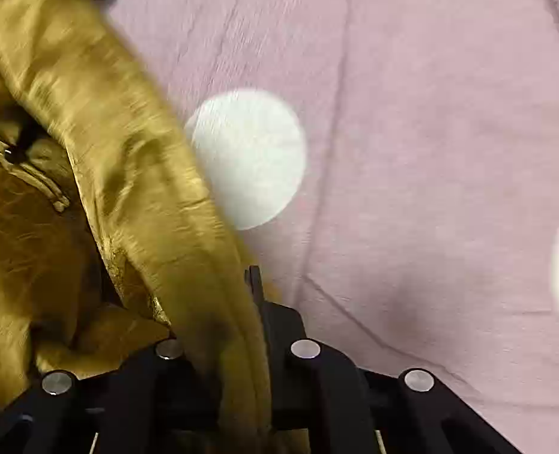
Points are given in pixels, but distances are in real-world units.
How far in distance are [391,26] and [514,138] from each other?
0.075m

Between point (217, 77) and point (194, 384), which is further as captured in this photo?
point (217, 77)

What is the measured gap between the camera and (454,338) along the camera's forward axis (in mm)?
148

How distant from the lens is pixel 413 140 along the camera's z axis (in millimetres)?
142

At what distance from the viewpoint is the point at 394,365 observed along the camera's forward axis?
147mm

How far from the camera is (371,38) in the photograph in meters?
0.144

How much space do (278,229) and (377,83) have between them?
0.244 ft

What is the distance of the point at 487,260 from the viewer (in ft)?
0.478

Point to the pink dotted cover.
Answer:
(385, 92)

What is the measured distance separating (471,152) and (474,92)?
0.086 feet

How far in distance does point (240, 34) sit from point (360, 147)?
7.6cm

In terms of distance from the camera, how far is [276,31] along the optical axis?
0.152 metres

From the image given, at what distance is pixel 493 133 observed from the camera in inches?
5.46

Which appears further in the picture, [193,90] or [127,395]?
[193,90]

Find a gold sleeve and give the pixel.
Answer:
(138,152)

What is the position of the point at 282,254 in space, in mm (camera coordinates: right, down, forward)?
(1, 11, 152)

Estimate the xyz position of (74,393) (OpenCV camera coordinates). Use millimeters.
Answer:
(-43, 38, 66)

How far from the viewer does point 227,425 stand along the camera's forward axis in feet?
0.246
